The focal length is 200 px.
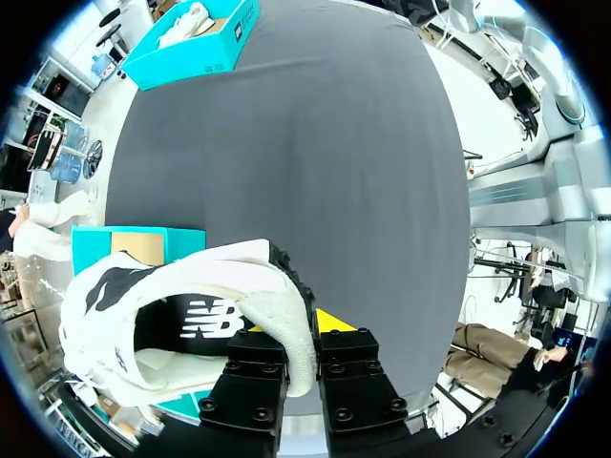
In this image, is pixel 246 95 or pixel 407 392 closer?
pixel 246 95

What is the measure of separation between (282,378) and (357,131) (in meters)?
0.446

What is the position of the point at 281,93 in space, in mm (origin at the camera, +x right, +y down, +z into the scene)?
(-51, -313, 370)

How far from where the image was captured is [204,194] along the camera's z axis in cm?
35.8

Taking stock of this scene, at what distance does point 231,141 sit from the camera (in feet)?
1.188

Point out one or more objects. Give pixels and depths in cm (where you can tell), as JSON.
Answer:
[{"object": "white-and-black sneaker", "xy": [191, 314]}, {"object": "shoe", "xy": [180, 285], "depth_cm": 8.4}]

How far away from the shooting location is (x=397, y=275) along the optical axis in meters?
0.399

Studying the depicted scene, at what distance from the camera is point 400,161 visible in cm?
39.7

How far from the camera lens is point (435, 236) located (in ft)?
1.341

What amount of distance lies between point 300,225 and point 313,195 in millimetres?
64

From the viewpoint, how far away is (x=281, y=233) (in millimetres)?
374

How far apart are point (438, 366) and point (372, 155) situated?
65.4 cm

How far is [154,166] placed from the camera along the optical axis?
1.129 ft

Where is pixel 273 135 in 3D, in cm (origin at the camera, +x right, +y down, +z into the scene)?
(-6.1, -19.8, 37.1)

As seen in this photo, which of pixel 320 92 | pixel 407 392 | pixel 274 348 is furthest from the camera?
pixel 407 392

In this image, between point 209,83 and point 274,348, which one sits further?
point 209,83

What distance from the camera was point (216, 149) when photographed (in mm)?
359

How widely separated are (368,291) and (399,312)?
0.106 meters
